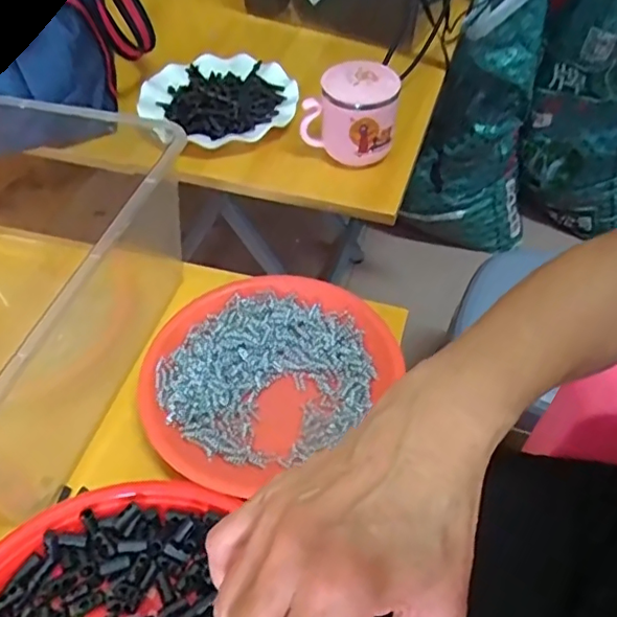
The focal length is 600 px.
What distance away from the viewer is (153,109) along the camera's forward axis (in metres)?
0.704

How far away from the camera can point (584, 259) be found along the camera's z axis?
0.331 m

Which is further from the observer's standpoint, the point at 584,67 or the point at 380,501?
the point at 584,67

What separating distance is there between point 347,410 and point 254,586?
23.2cm

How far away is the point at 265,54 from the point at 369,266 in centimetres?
51.3

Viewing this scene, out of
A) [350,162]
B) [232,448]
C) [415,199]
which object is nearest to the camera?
[232,448]

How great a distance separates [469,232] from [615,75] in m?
0.382

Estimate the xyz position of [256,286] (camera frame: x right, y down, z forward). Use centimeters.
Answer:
(-4.5, -1.9, 51.6)

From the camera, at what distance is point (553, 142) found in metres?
1.189

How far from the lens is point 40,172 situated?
2.212 ft

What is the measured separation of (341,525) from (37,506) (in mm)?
299

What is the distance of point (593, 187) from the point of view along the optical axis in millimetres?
1229

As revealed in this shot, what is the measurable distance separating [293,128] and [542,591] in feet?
1.700

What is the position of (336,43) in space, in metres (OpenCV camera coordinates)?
(0.039, -0.372, 0.842)

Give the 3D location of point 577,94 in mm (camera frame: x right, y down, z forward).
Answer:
(487, -387, 1086)

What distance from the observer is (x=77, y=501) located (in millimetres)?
394

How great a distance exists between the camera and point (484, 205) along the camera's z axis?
1.218 m

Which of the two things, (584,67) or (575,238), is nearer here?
(584,67)

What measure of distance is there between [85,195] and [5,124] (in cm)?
13.9

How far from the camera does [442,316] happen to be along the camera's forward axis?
1.355 metres

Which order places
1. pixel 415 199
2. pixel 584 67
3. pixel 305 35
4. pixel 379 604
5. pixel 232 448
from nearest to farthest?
pixel 379 604, pixel 232 448, pixel 305 35, pixel 584 67, pixel 415 199

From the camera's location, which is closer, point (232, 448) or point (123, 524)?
point (123, 524)

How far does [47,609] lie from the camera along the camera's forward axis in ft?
1.195
